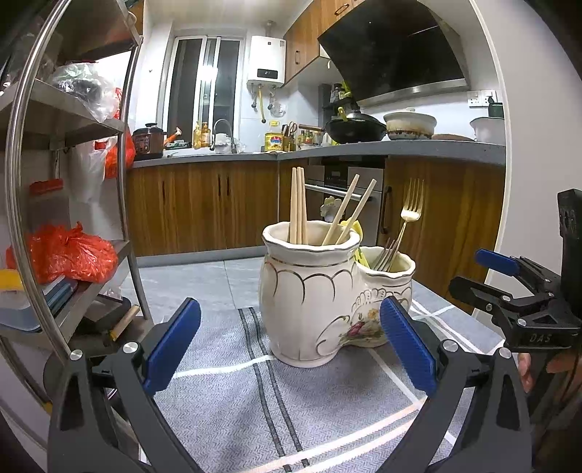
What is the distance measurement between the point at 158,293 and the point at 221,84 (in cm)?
200.9

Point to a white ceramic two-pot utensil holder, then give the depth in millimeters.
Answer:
(312,295), 168 millimeters

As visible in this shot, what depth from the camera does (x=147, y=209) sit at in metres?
1.336

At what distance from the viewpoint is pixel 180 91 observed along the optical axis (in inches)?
66.26

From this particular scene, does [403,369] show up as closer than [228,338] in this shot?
Yes

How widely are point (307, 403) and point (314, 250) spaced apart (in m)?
0.137

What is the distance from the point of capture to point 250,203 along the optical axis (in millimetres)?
1598

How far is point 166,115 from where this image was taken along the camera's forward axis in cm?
171.5

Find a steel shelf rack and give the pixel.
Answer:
(56, 162)

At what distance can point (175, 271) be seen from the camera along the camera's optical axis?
144.1cm

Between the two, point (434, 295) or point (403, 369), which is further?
point (434, 295)

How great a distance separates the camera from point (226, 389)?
0.166m

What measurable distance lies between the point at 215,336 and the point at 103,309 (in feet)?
2.300

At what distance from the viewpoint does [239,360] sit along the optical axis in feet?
0.671

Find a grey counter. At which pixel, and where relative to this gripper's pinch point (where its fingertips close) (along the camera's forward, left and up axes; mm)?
(400, 149), offset (403, -313, 285)

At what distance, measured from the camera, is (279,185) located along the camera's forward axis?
1.611m

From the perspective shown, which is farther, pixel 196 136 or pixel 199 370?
pixel 196 136

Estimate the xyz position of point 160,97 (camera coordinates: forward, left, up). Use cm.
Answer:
(152.3, 118.9, 131.5)

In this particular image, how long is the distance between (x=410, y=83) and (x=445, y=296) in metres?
1.136

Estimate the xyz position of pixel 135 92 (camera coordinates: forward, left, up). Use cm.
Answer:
(127.3, 131.3, 126.4)

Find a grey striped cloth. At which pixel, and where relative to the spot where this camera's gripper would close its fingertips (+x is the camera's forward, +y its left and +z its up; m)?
(226,392), offset (0.032, 0.056, -0.105)
